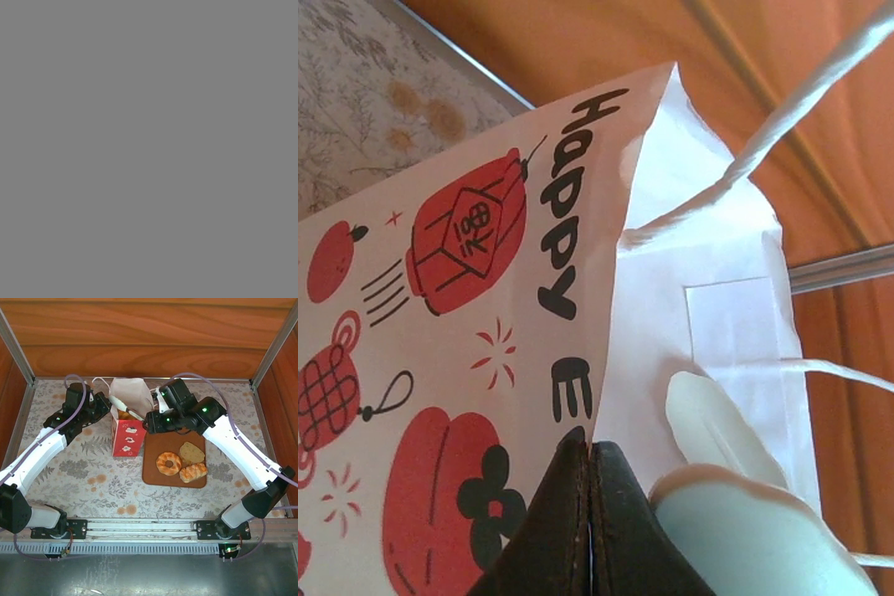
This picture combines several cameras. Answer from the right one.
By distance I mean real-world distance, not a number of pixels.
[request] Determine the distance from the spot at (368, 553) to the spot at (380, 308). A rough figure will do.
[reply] approximately 8 cm
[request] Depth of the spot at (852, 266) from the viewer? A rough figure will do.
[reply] approximately 79 cm
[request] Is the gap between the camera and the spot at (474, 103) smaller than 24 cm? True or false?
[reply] false
